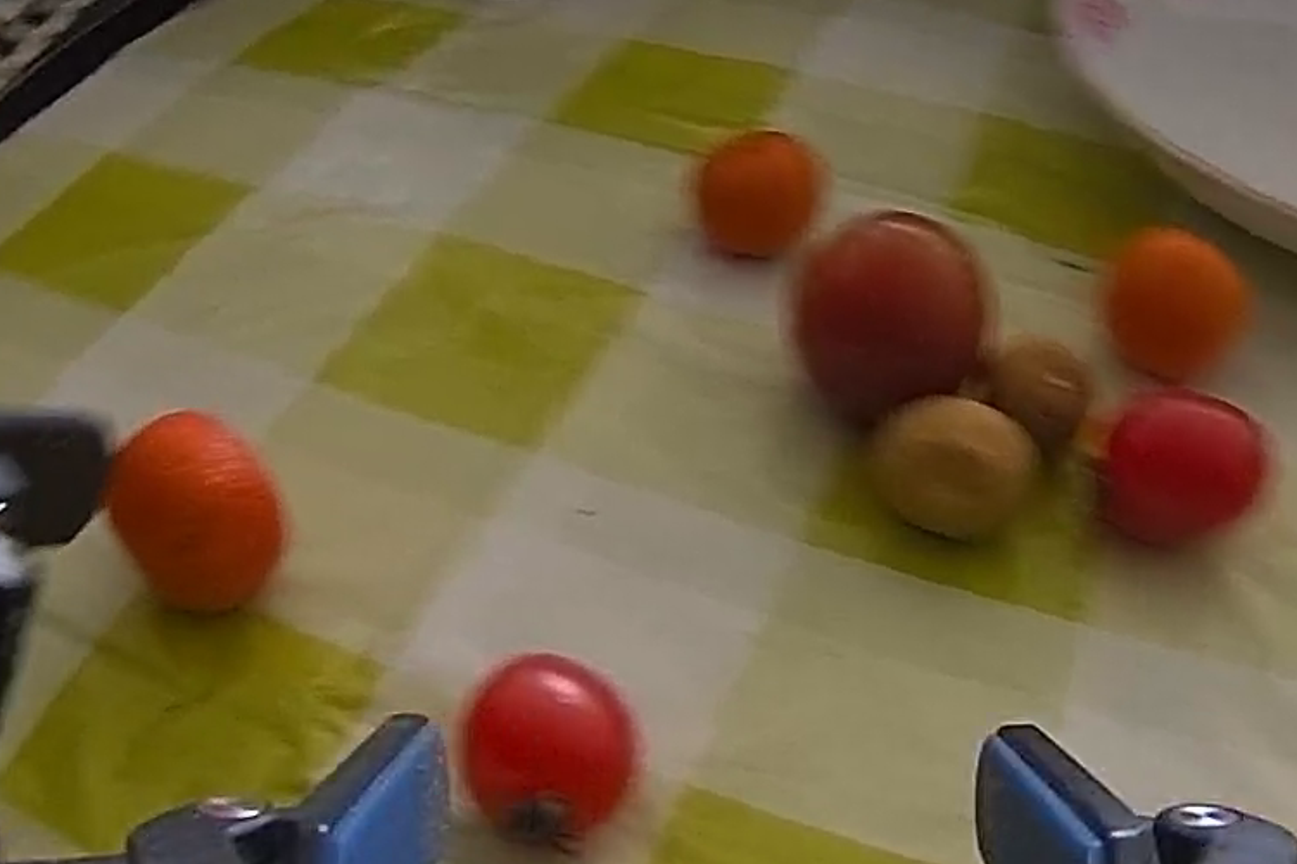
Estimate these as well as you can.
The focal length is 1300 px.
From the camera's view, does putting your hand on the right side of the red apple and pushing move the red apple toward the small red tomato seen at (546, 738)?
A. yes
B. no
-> A
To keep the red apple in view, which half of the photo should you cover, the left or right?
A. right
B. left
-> B
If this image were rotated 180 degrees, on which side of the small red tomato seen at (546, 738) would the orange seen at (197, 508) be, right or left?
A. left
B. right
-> B
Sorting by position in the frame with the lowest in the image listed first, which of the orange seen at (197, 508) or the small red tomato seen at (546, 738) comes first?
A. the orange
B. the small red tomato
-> B
